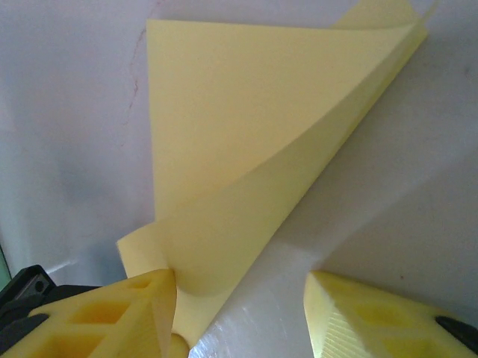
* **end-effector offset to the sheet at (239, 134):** 1 mm left, then 43 mm up, then 21 mm forward
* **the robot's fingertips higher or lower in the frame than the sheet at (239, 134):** lower
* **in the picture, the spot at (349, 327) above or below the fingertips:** below
